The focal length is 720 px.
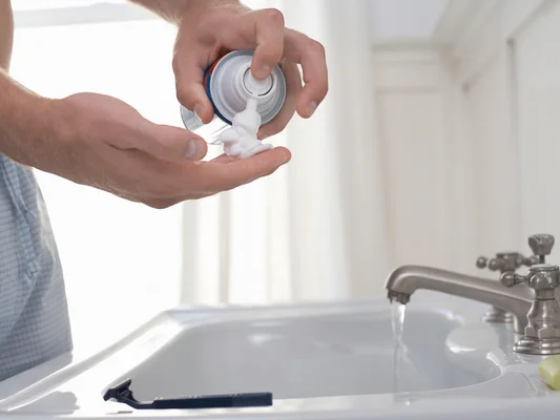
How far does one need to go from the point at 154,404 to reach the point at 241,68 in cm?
25

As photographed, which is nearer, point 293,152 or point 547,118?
point 547,118

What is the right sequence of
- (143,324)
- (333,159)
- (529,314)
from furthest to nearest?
(333,159), (143,324), (529,314)

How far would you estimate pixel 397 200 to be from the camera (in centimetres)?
164

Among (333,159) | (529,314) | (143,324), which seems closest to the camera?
(529,314)

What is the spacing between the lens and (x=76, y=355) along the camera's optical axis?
26.3 inches

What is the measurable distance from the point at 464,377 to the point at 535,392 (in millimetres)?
193

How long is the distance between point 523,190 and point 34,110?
79 cm

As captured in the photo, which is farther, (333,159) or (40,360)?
(333,159)

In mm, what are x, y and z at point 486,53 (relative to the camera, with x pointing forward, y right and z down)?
(1221, 349, -265)

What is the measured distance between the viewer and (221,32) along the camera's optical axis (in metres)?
0.60

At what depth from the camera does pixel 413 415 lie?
0.39 metres

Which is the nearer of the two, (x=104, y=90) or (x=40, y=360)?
(x=40, y=360)

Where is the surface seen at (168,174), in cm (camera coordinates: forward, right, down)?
(43, -7, -2)

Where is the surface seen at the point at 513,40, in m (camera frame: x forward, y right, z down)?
(1.06, 0.34, -0.25)

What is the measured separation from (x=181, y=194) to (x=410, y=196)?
49.0 inches

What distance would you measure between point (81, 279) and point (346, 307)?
1057 millimetres

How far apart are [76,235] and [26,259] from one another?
111cm

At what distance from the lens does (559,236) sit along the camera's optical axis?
87 centimetres

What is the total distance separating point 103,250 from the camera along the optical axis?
177 cm

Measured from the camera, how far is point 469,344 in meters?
0.64

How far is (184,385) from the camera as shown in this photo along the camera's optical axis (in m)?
0.77

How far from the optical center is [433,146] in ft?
5.33
